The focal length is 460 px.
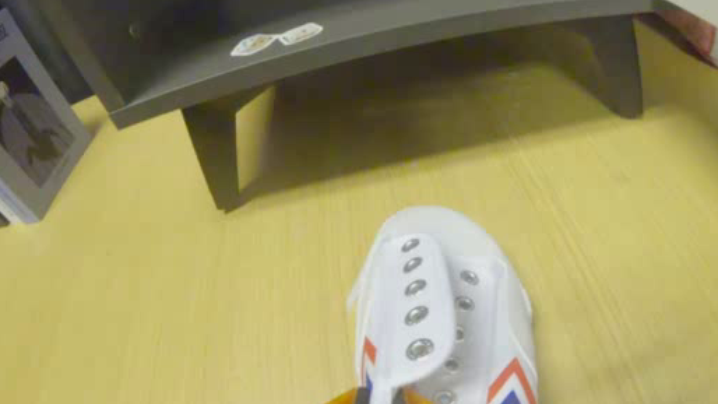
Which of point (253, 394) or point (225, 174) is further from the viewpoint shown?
point (225, 174)

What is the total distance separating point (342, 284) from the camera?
27.4 centimetres

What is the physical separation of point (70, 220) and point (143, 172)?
3.91 inches

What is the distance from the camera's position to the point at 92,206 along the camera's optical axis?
41.0 centimetres

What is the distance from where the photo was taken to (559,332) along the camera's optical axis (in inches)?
8.56

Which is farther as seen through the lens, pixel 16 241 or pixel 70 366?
pixel 16 241

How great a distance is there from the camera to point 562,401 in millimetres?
191

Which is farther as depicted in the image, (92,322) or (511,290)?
(92,322)

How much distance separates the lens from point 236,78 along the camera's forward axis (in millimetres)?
240

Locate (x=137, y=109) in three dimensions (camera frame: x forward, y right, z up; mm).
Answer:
(244, -131, 63)

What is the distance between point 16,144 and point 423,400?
0.500 metres

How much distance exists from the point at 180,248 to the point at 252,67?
6.84 inches

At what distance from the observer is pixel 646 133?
0.297m

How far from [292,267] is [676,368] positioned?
0.241m

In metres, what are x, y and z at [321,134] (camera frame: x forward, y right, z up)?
(0.383, -0.032, 0.065)

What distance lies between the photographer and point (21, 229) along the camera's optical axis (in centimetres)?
42.1

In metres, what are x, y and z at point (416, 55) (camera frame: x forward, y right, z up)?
(0.439, 0.057, 0.171)

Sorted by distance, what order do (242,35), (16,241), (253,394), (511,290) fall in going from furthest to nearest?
(16,241) → (242,35) → (253,394) → (511,290)

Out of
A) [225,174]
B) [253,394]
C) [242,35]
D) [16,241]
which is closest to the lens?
[253,394]

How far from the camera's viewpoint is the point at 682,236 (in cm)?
23.2

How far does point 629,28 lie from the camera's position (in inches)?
10.06

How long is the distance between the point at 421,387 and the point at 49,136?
1.713ft

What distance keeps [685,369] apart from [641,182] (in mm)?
148
